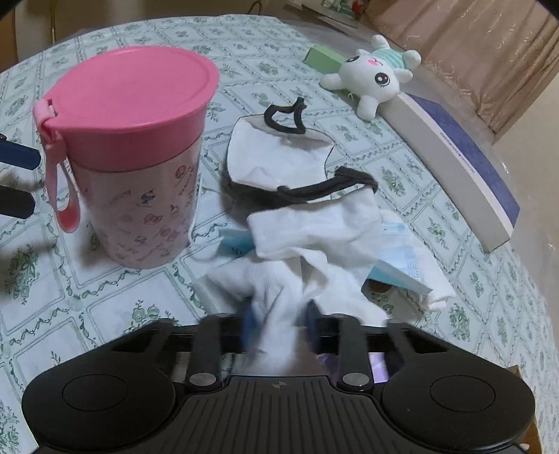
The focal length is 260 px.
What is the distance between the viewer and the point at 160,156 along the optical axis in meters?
0.104

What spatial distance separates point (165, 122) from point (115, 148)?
0.079ft

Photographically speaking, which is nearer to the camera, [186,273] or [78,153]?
[78,153]

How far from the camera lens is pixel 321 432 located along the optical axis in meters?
0.041

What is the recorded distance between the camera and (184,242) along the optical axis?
0.636 ft

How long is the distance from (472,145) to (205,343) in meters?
0.670

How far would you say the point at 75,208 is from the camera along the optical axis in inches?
4.44

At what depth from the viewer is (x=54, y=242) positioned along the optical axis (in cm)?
15.9

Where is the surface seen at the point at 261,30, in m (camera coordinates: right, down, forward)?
(-0.039, -0.540, 0.514)

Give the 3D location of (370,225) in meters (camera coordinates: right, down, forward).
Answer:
(0.055, -0.009, 0.147)

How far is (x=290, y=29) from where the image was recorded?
1.915ft

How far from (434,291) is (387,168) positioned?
0.740 feet

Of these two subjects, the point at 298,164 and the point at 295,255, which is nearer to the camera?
the point at 295,255

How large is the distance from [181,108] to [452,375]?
12.6 centimetres

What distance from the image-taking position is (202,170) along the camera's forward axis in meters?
0.242

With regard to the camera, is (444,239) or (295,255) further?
(444,239)

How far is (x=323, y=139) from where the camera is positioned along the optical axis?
0.290 metres
